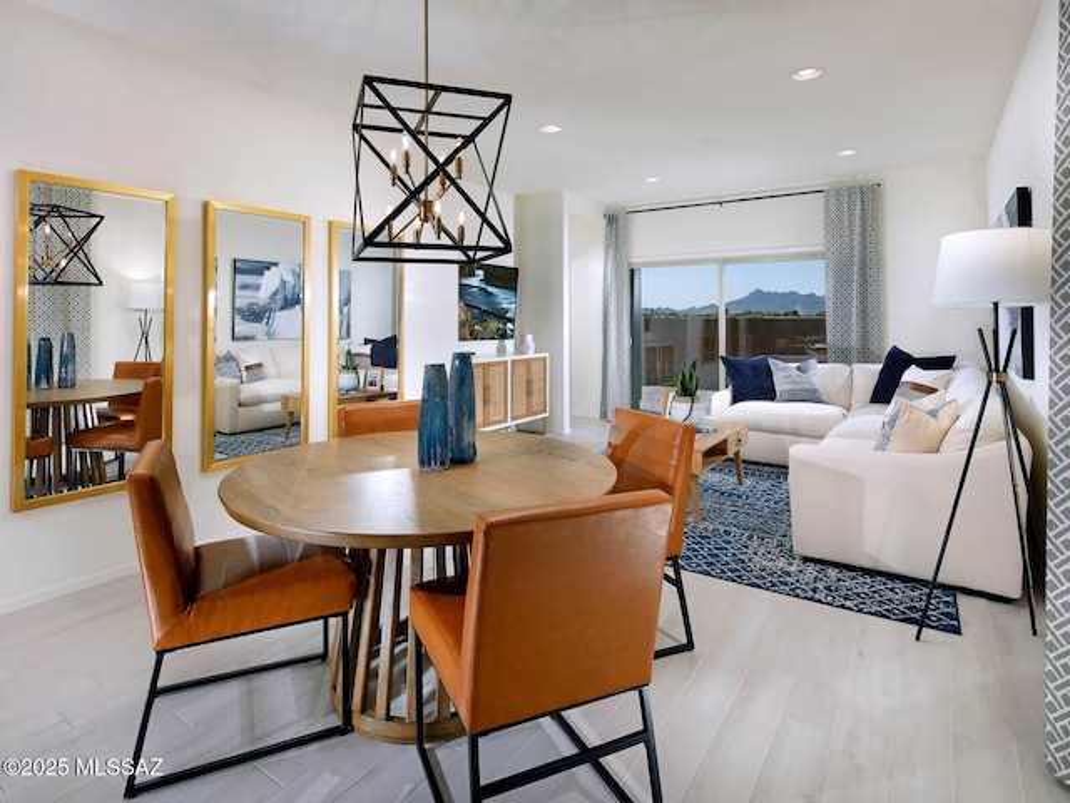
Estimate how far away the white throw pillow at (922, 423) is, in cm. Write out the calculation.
Edge pixels: (882, 421), (955, 422)
True size ≈ 34.5 cm
Apparent size = sqrt((955 - 882)^2 + (422 - 421)^2) = 73 px
Focal length ≈ 620 px
Distance from the camera = focal length * true size / apparent size = 620 * 34.5 / 73 = 293.0 cm
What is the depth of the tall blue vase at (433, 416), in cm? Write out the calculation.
Edge pixels: (434, 363), (433, 470)
True size ≈ 34.0 cm
Apparent size = sqrt((434 - 433)^2 + (470 - 363)^2) = 107 px
Distance from the camera = focal length * true size / apparent size = 620 * 34.0 / 107 = 197.0 cm
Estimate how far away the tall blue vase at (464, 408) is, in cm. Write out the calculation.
Edge pixels: (461, 351), (463, 464)
True size ≈ 37.0 cm
Apparent size = sqrt((463 - 461)^2 + (464 - 351)^2) = 113 px
Distance from the camera = focal length * true size / apparent size = 620 * 37.0 / 113 = 203.0 cm
